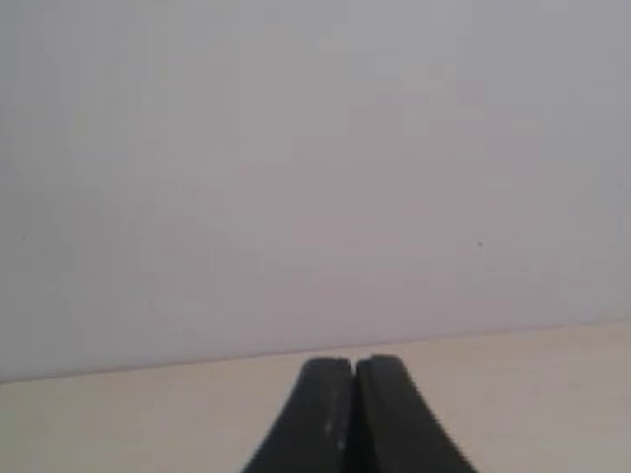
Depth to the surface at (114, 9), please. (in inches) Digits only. 24.4
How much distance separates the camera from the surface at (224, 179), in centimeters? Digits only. 66.6
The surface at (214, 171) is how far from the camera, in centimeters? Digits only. 66.4
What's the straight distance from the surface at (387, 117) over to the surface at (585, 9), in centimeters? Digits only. 16.6
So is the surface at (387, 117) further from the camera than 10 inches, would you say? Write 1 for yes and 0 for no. 1
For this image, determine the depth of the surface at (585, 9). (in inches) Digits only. 24.0
